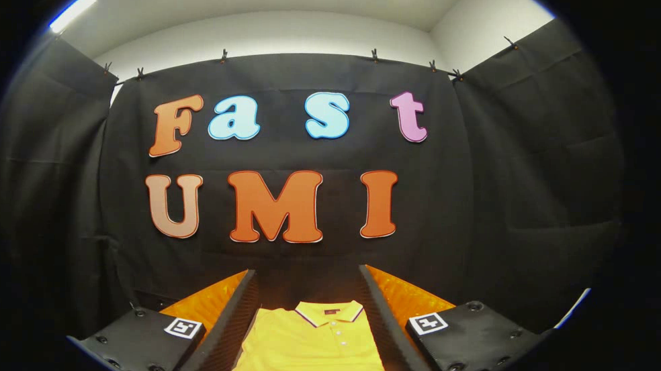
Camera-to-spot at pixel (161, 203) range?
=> 73.8 cm
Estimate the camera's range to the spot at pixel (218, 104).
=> 82.4 cm
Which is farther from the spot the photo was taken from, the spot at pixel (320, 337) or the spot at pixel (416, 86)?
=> the spot at pixel (416, 86)
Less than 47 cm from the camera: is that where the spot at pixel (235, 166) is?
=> no
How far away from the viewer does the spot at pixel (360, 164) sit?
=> 89.9 cm
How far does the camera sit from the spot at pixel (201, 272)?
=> 75.3 cm
